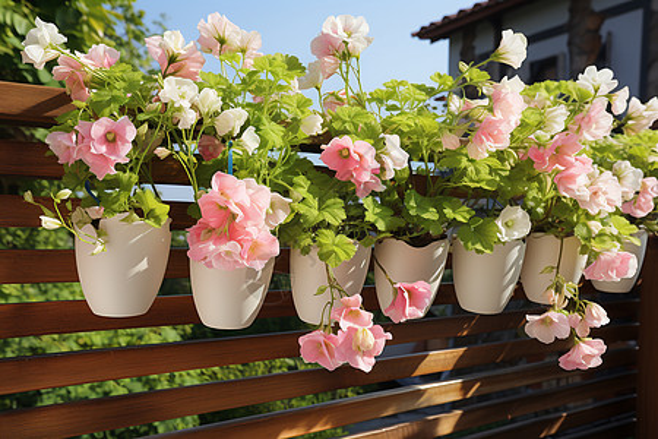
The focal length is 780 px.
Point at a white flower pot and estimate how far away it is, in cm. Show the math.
Location: (123, 267)
Endpoints: (97, 313), (148, 224)
Apparent size = sqrt((148 - 97)^2 + (313 - 224)^2) = 103 px
Actual size ≈ 15.4 cm
Depth = focal length * actual size / apparent size = 780 * 15.4 / 103 = 116.6 cm
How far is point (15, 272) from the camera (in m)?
1.304
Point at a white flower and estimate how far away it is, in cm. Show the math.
Location: (41, 44)
Endpoints: (32, 63), (51, 24)
Apparent size = sqrt((51 - 32)^2 + (63 - 24)^2) = 43 px
Actual size ≈ 6.4 cm
Depth = focal length * actual size / apparent size = 780 * 6.4 / 43 = 116.1 cm
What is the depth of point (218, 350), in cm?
152.2
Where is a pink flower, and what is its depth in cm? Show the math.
Location: (106, 144)
Endpoints: (88, 164), (126, 116)
Apparent size = sqrt((126 - 88)^2 + (164 - 116)^2) = 61 px
Actual size ≈ 8.5 cm
Depth = focal length * actual size / apparent size = 780 * 8.5 / 61 = 108.7 cm
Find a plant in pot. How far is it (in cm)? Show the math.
Location: (233, 163)
Endpoints: (224, 16), (236, 327)
Apparent size = sqrt((236 - 224)^2 + (327 - 16)^2) = 311 px
Actual size ≈ 47.2 cm
Depth = focal length * actual size / apparent size = 780 * 47.2 / 311 = 118.4 cm
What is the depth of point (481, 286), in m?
1.422
